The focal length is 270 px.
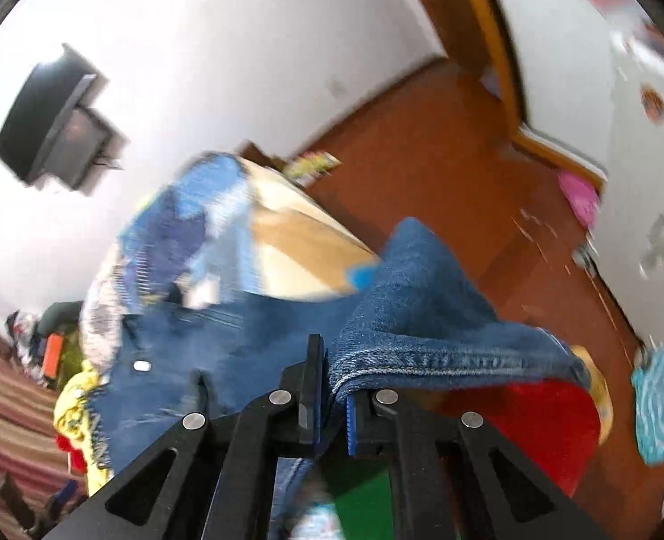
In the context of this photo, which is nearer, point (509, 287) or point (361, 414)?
point (361, 414)

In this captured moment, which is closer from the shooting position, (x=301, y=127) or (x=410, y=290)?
(x=410, y=290)

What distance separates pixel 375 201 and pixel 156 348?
0.94 m

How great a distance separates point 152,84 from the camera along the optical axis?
3.006 feet

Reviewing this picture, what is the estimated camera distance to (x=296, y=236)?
35.3 centimetres

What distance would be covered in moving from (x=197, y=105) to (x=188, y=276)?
113.3 centimetres

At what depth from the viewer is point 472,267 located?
73.7 centimetres

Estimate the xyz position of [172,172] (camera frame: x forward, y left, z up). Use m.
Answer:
(1.271, 0.880, 0.543)

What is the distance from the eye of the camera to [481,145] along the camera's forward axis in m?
0.92

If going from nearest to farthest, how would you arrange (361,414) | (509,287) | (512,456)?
(512,456)
(361,414)
(509,287)

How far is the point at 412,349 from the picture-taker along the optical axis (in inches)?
3.22

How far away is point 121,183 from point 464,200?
1.66 meters

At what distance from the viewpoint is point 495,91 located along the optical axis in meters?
0.90

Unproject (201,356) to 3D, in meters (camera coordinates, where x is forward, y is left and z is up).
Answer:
(0.298, 0.160, -0.105)

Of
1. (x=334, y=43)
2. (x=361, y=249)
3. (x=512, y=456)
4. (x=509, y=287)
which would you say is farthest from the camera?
(x=334, y=43)

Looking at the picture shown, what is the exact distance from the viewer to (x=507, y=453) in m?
0.04

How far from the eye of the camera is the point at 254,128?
4.415ft

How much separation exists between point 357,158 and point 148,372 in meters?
1.25

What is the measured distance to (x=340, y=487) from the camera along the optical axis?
0.15m

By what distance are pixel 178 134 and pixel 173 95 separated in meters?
0.22

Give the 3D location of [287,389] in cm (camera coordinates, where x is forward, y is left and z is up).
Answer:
(8.0, 1.4, -3.8)

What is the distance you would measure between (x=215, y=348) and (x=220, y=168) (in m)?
0.60

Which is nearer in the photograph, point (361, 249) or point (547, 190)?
point (361, 249)
